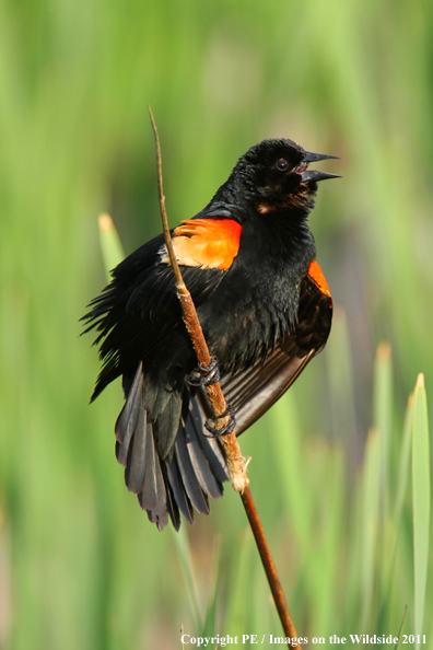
- Pick the nearer of the brown plant stem at (222, 407) and the spot at (189, 142).
= brown plant stem at (222, 407)
- Between the spot at (245, 32) and the red-winged blackbird at (232, 314), which is nearer the lens?
= red-winged blackbird at (232, 314)
- camera to the spot at (0, 316) distance pls
Measure in inches. A rough figure will do. Leave out the unit.
= 27
- Could you check if the spot at (9, 91) is closer to the camera than 40 inches? (yes/no)
= yes
- What is the Euclidean distance between the red-winged blackbird at (232, 314) and the spot at (9, 91)? Measure in inches. A rough figure will do. Leave out the unit.
= 10
